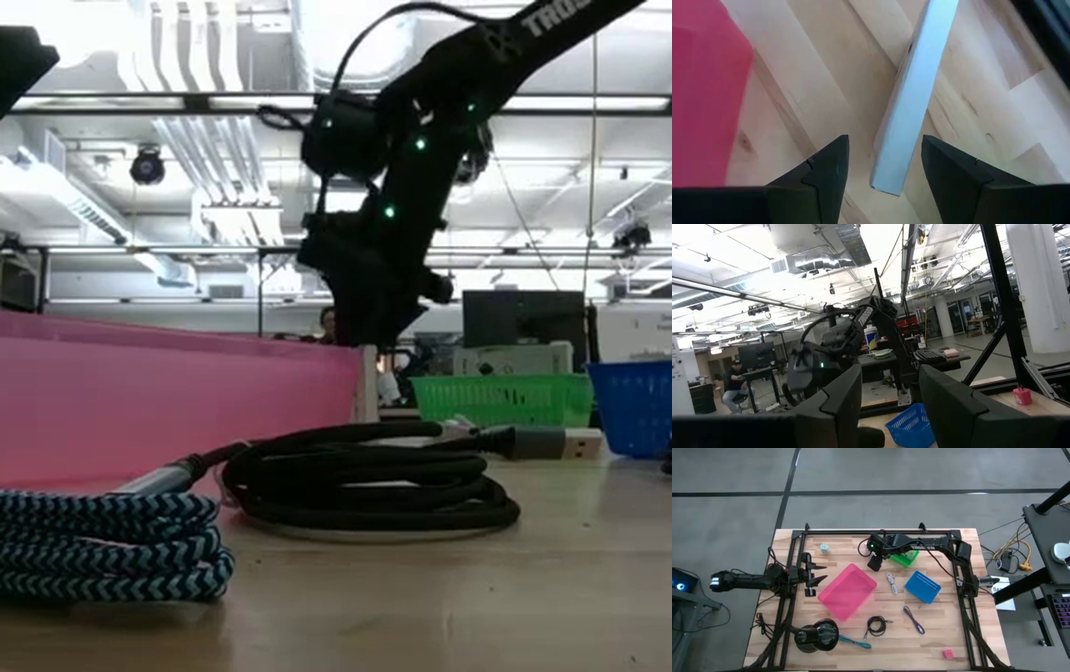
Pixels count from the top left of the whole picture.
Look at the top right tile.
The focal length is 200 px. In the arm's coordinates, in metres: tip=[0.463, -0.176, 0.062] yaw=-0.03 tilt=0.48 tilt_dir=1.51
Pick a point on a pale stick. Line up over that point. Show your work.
Pale stick: at (911, 102)
Spot straight below the gripper: (888, 146)
Offset right in the image ≈ 0.008 m
Offset up in the image ≈ 0.021 m
Image right, in the arm's axes = (cos(yaw), sin(yaw)) = (cos(-0.03), sin(-0.03)) = (1.000, -0.030)
Image up, in the arm's axes = (-sin(yaw), cos(yaw)) = (0.030, 1.000)
Move = offset right * image right + offset up * image up = 0.008 * (1.000, -0.030) + 0.021 * (0.030, 1.000) = (0.009, 0.021) m
New position = tip + move = (0.463, -0.176) + (0.009, 0.021) = (0.472, -0.155) m
Distance to move = sqrt(0.009^2 + 0.021^2) = 0.023 m
Already lined up (within 0.02 m)? 0.023 >= 0.02, so no
